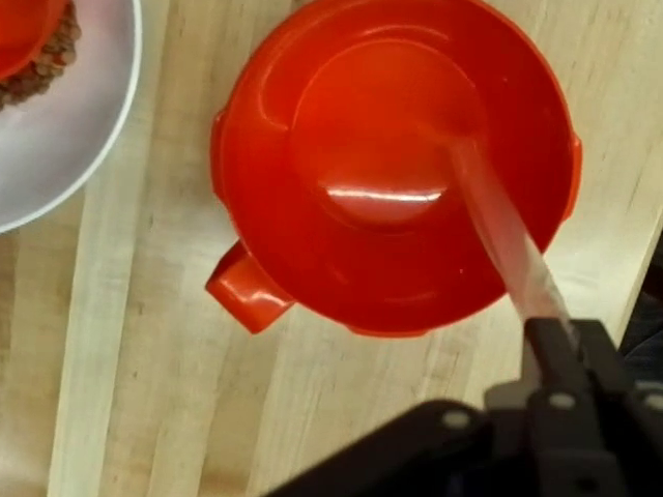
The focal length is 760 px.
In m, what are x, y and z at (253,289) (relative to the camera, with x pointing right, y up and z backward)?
(-0.032, -0.018, -0.329)

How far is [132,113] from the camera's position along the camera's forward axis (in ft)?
1.24

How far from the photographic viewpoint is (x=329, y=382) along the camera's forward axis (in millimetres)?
413

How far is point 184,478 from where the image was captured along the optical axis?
17.00 inches

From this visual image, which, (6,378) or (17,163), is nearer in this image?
(17,163)

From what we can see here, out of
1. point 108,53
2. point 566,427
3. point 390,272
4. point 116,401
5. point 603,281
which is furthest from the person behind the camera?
point 116,401

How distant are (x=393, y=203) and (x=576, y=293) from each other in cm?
11.2

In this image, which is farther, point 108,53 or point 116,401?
point 116,401

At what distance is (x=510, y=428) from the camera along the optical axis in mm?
123

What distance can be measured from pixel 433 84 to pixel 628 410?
0.861ft

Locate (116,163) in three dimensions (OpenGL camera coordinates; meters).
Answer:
(-0.101, 0.040, -0.385)

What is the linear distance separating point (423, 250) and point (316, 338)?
0.264 ft

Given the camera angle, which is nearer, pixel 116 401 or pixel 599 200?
pixel 599 200

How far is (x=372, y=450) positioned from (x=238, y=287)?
0.22 metres

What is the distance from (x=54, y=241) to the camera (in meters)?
0.40

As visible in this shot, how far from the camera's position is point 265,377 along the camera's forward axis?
1.356ft

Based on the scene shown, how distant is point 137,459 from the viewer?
42.9 centimetres

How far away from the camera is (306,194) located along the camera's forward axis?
14.64 inches

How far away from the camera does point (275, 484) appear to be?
43.2 centimetres

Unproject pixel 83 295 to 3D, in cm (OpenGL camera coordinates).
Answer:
(-12.3, -2.5, -40.4)

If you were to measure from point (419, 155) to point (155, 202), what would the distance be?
0.13 meters

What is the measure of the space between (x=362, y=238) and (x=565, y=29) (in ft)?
0.46

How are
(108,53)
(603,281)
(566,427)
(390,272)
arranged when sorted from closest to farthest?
(566,427) < (108,53) < (390,272) < (603,281)
